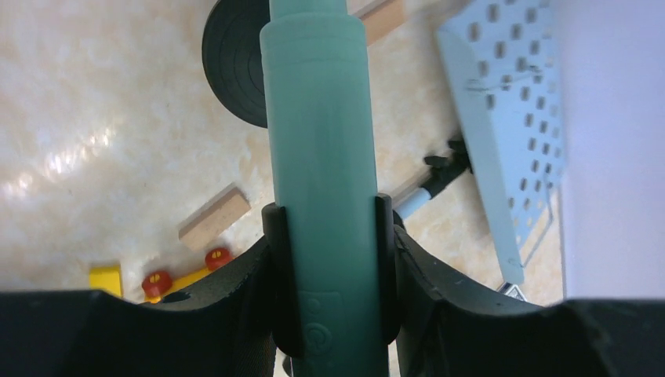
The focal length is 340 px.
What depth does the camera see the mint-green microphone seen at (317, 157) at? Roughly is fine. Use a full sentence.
From the viewpoint of this photo, the mint-green microphone seen at (317, 157) is 4 inches away.

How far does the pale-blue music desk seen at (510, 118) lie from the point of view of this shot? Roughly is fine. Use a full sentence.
By my estimate, the pale-blue music desk seen at (510, 118) is 17 inches from the camera.

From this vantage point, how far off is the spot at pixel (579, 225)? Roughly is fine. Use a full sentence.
Looking through the camera, the spot at pixel (579, 225) is about 27 inches away.

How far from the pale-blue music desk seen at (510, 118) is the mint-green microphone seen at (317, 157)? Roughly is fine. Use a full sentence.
Measured point to point, the mint-green microphone seen at (317, 157) and the pale-blue music desk seen at (510, 118) are 17 inches apart.

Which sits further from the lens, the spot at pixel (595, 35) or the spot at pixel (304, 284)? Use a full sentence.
Of the spot at pixel (304, 284) and the spot at pixel (595, 35), the more distant from the viewpoint is the spot at pixel (595, 35).

